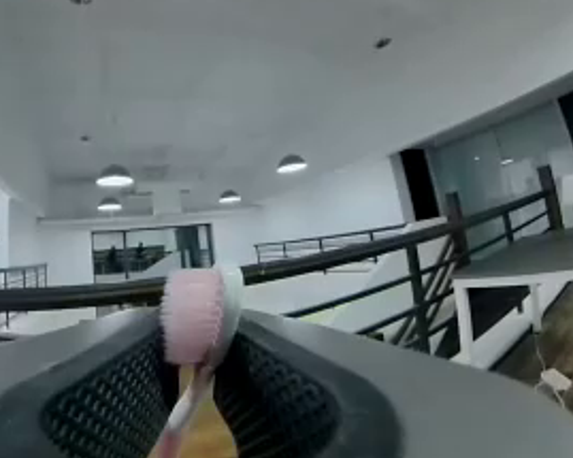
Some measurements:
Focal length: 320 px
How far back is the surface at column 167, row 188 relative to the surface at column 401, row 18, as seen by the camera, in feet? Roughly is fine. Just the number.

10

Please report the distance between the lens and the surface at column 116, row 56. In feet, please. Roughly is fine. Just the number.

10

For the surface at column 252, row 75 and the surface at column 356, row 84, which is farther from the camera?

surface at column 356, row 84

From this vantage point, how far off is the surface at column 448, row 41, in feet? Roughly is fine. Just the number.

13

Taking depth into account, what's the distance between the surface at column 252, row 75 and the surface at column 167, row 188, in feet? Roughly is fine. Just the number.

12

